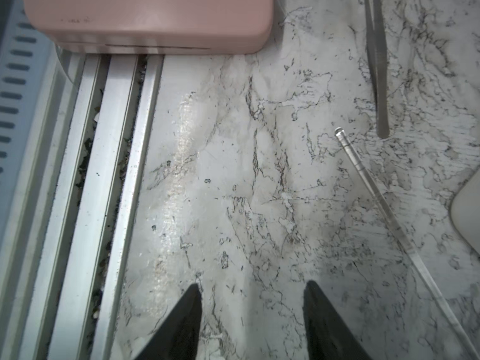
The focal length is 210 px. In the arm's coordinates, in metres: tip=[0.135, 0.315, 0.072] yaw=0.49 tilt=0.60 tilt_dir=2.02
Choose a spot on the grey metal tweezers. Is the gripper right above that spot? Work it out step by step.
Grey metal tweezers: at (376, 37)
Where the gripper would land: (244, 261)
Gap right in the image: about 0.108 m
Gap up in the image: about 0.164 m
Image right, in the arm's axes = (cos(yaw), sin(yaw)) = (cos(0.49), sin(0.49)) = (0.882, 0.471)
Image up, in the arm's axes = (-sin(yaw), cos(yaw)) = (-0.471, 0.882)
Move = gap right * image right + gap up * image up = 0.108 * (0.882, 0.471) + 0.164 * (-0.471, 0.882) = (0.018, 0.196) m
New position = tip + move = (0.135, 0.315) + (0.018, 0.196) = (0.153, 0.511) m
Length of the move = sqrt(0.018^2 + 0.196^2) = 0.197 m
Lined up (within 0.02 m)? 0.197 >= 0.02, so no
